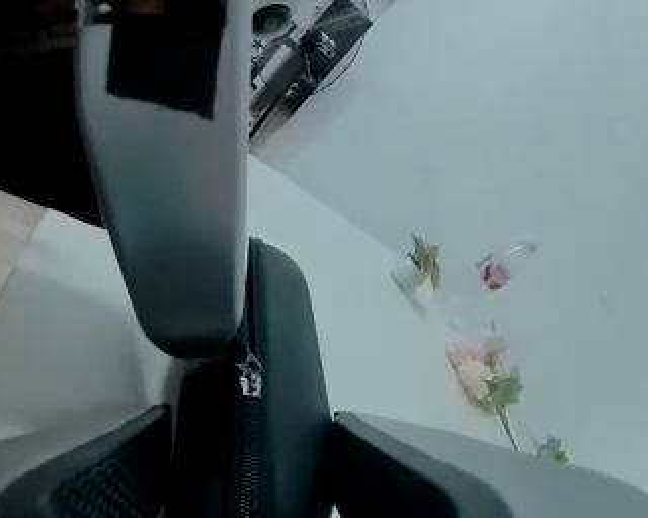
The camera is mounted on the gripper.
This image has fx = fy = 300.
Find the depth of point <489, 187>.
Somewhere near 92.2 cm.

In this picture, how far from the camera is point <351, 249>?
Somewhere near 46.6 cm.

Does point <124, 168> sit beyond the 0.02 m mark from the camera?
yep

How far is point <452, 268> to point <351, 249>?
~56.7 cm

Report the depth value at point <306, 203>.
45.6 cm.

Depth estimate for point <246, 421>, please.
Looks like 9.4 cm.

